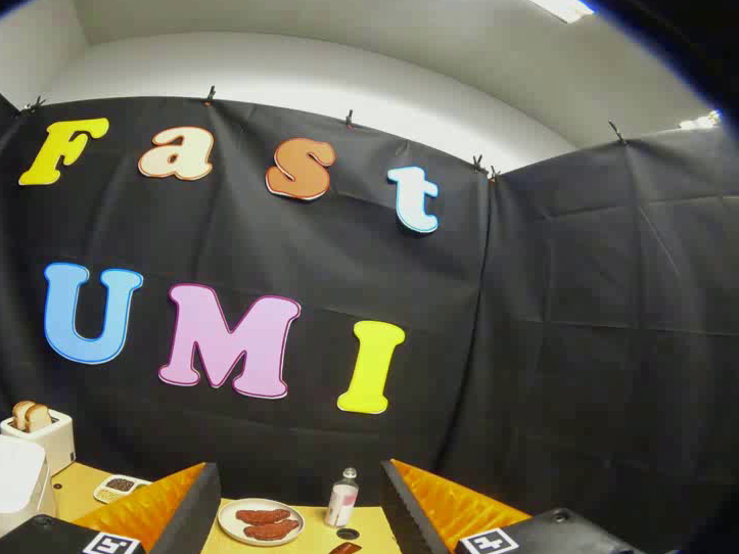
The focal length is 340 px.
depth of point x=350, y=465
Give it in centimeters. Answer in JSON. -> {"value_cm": 81.6}
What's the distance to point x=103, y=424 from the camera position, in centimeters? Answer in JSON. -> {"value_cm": 58.1}
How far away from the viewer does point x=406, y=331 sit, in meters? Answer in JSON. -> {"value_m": 0.981}
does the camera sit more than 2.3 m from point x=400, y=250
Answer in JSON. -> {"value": false}
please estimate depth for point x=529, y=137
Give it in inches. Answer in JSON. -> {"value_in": 70.9}
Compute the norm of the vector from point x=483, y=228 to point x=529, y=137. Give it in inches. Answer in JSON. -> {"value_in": 47.7}
